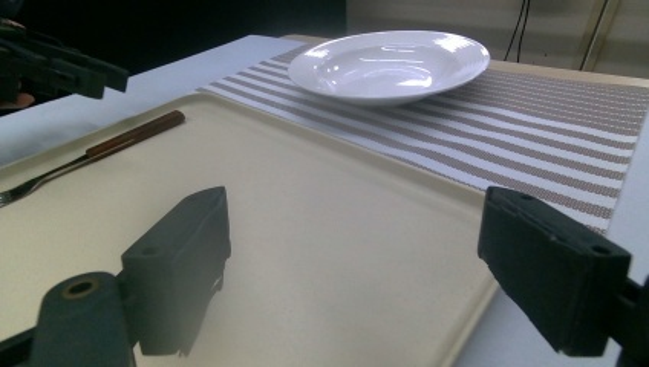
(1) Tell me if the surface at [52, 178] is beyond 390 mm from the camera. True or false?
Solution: False
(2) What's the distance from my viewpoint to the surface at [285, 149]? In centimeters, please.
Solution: Approximately 29.2 cm
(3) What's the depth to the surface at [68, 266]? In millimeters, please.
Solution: Approximately 208 mm
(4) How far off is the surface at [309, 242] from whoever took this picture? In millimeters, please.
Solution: Approximately 202 mm
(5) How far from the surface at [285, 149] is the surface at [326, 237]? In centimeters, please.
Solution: Approximately 11.4 cm
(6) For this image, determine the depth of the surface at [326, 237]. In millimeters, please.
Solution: Approximately 203 mm
